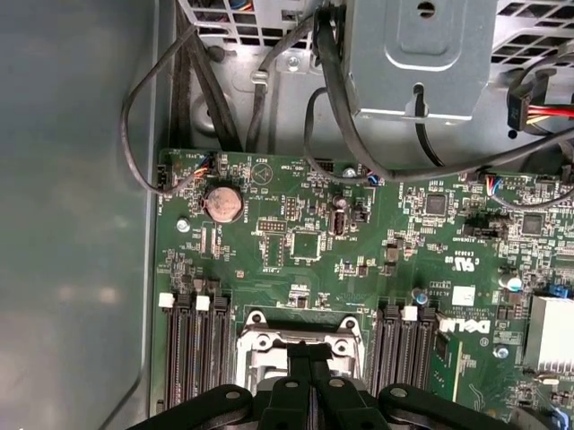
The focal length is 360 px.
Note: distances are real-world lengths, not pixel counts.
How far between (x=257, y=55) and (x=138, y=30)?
2.79 inches

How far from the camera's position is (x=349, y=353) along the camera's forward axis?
208 millimetres

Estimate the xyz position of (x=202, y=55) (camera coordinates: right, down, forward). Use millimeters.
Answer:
(-49, -95, 202)

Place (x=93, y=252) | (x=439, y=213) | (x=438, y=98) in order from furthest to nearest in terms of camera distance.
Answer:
(x=439, y=213) > (x=93, y=252) > (x=438, y=98)

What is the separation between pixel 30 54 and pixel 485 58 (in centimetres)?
14.6

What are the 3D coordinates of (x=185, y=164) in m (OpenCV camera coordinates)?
(-0.059, -0.032, 0.205)

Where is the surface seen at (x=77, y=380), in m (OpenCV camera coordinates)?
(-0.084, 0.065, 0.141)

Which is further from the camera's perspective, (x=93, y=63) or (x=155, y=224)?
(x=155, y=224)

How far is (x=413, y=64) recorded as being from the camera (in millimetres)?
120

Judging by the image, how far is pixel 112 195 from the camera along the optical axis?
0.160 metres

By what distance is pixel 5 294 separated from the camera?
0.333 feet

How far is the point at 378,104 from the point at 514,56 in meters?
0.128

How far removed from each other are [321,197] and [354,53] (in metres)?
0.097

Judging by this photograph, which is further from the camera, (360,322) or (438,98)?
(360,322)

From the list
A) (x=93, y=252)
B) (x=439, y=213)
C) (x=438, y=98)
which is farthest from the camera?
(x=439, y=213)

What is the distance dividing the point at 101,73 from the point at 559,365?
0.282 m

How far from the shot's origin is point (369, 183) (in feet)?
0.656

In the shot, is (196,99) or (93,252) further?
(196,99)

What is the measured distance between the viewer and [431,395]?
0.103 metres

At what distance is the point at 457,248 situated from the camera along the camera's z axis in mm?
208

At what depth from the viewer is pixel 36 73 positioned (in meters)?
0.108

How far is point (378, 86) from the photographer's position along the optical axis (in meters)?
0.121

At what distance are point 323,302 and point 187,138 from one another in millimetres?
131
